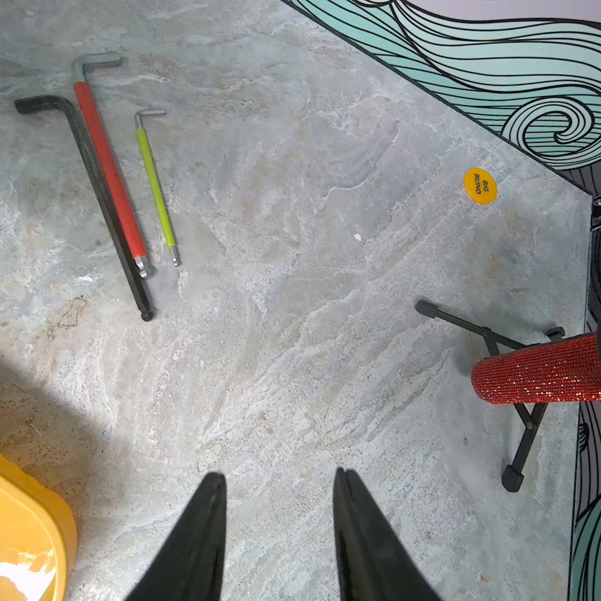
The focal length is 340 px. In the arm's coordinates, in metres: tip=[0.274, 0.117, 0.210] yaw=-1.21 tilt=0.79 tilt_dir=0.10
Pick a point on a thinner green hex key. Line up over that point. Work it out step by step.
Thinner green hex key: at (151, 111)
Going straight down, the gripper lands at: (211, 434)
Offset right in the picture: about -0.079 m
Offset up in the picture: about 0.292 m
Picture right, in the arm's axes = (cos(yaw), sin(yaw)) = (cos(-1.21), sin(-1.21)) = (0.353, -0.936)
Picture up, in the arm's axes = (-sin(yaw), cos(yaw)) = (0.936, 0.353)
Move = offset right * picture right + offset up * picture up = -0.079 * (0.353, -0.936) + 0.292 * (0.936, 0.353) = (0.245, 0.177) m
Goal = tip + move = (0.274, 0.117) + (0.245, 0.177) = (0.519, 0.294) m
Length of the move = sqrt(0.245^2 + 0.177^2) = 0.302 m
Lined up to begin with (within 0.02 m)? 0.302 >= 0.02, so no
